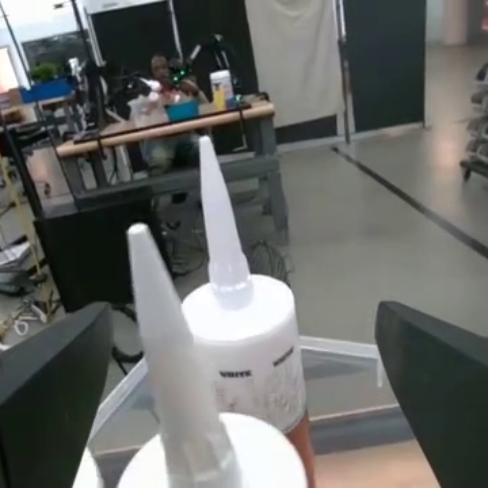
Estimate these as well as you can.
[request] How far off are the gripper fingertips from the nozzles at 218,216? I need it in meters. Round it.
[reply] approx. 0.07 m
